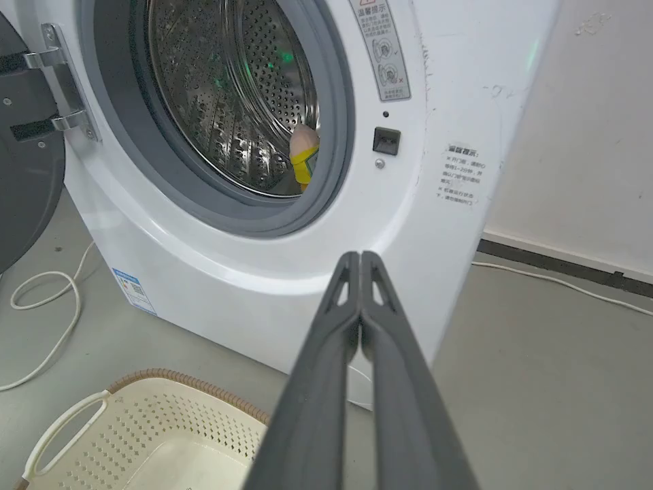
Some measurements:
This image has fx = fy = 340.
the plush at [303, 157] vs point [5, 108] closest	point [5, 108]
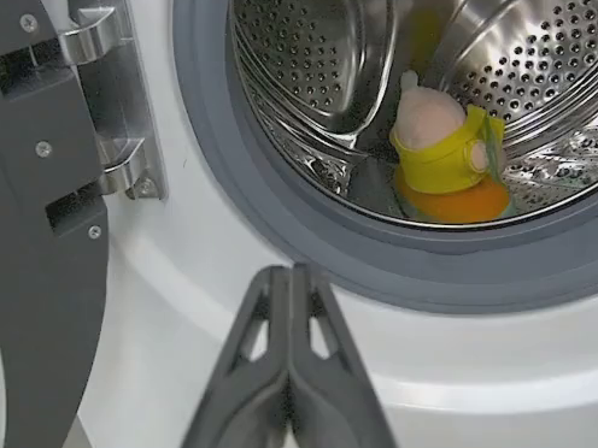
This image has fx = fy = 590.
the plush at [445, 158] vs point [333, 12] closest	the plush at [445, 158]
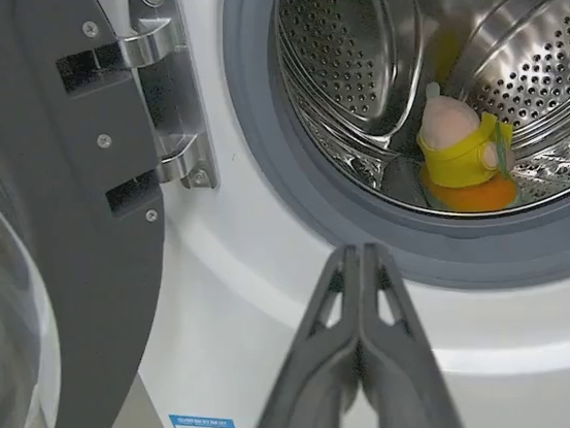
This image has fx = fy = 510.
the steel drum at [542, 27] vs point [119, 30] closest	point [119, 30]
